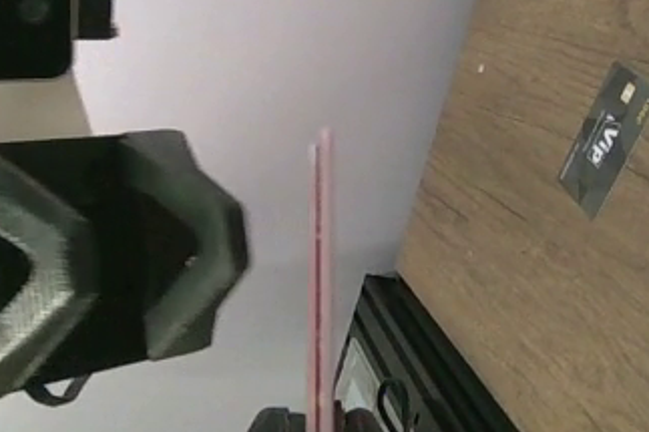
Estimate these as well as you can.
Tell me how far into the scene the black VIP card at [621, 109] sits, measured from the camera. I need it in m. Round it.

About 0.46 m

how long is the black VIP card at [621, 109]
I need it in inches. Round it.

About 3 in

